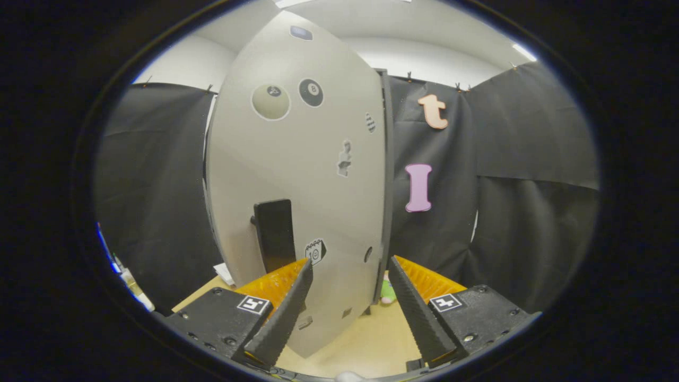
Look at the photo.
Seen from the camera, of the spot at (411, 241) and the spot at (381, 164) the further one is the spot at (411, 241).
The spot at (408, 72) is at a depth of 88.7 cm.
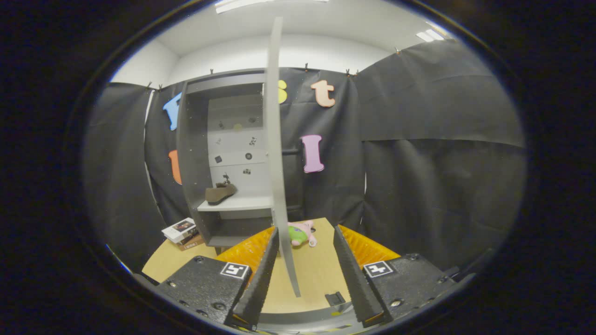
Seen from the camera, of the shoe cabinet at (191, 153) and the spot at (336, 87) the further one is the spot at (336, 87).
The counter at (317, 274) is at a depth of 50.5 cm.
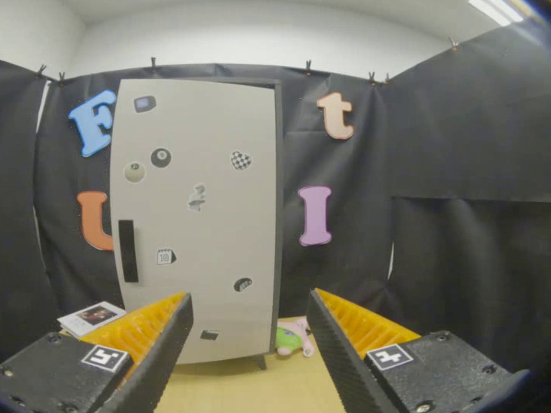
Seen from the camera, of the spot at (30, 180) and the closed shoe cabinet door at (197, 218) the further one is the spot at (30, 180).
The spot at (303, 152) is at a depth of 120.2 cm.
